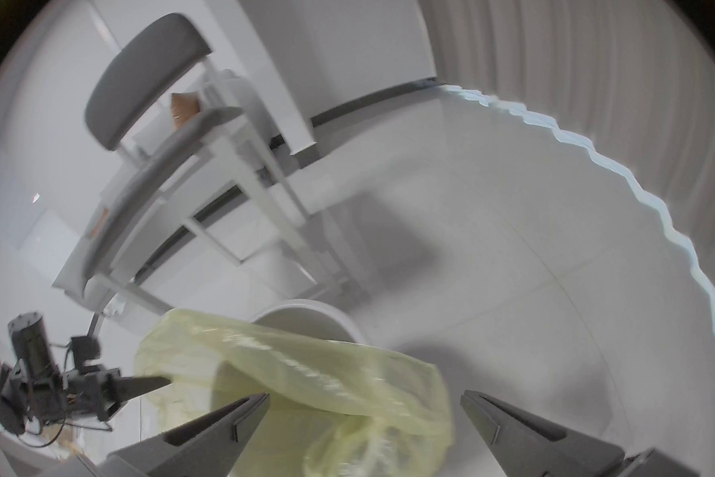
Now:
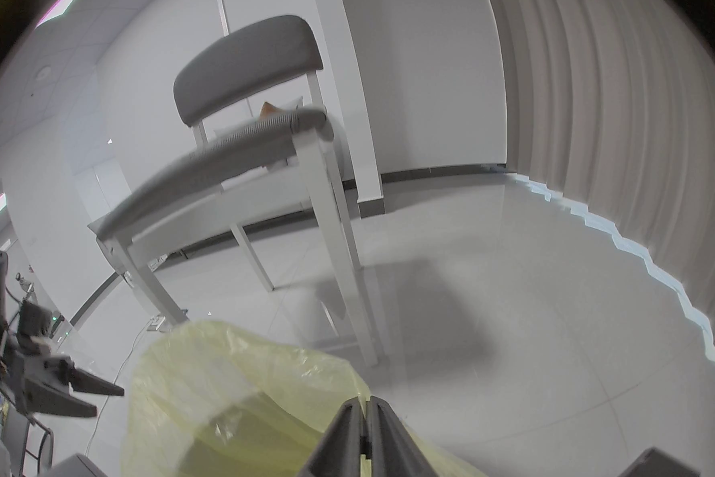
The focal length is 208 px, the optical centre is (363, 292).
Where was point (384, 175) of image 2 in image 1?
[313, 119]
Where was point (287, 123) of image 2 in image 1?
[193, 131]
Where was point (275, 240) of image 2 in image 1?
[227, 218]
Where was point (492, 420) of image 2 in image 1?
[448, 311]
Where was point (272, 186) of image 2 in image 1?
[202, 180]
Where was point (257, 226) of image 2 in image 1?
[207, 210]
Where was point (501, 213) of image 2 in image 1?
[435, 128]
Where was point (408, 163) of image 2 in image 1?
[335, 100]
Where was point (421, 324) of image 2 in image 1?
[373, 248]
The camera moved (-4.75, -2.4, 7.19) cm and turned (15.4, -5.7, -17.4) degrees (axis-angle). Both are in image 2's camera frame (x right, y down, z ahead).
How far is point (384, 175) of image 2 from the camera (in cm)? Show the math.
In image 1: (313, 119)
Lens distortion: too large to triangulate
Estimated depth: about 156.9 cm
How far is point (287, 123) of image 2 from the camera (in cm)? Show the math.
In image 1: (193, 131)
Lens distortion: too large to triangulate
Estimated depth: about 15.0 cm
